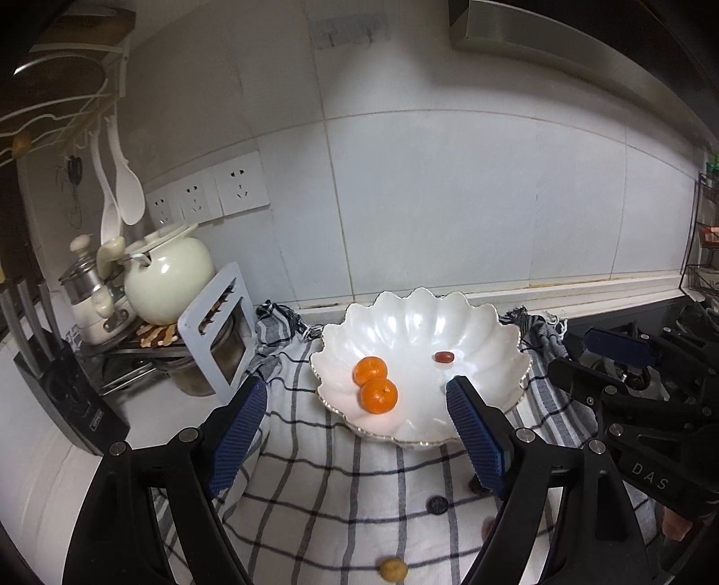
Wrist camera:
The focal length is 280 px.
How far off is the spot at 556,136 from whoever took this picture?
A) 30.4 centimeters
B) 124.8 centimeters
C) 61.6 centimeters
A

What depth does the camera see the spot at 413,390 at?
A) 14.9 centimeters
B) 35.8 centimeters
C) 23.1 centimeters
B

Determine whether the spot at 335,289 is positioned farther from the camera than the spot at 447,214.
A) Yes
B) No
A

